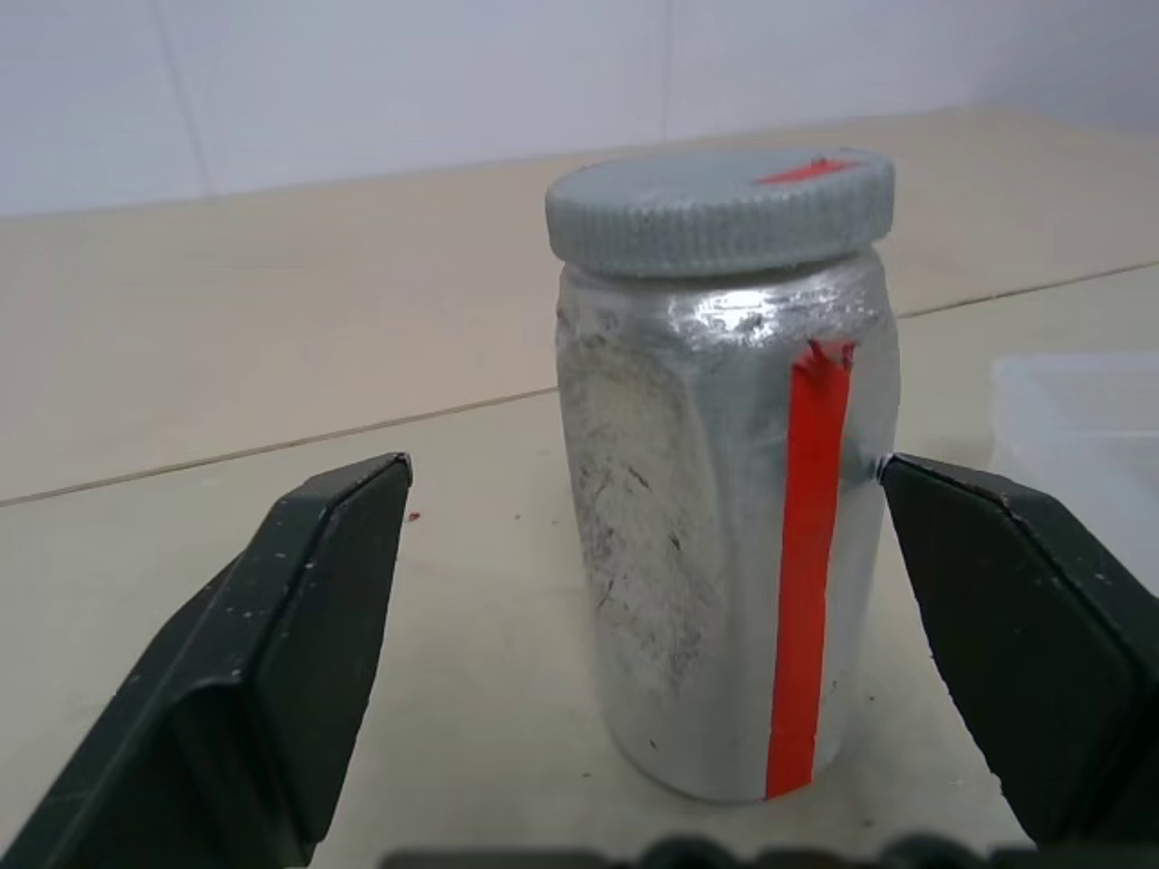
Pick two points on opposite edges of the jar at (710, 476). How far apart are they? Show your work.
Physical size ≈ 4.6 cm
Edge pixels: (571, 481), (873, 472)
Apparent size = √((873 − 571)² + (481 − 472)²) = 302 px
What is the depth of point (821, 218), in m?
0.08
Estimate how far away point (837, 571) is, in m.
0.10
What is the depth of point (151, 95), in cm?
54.8
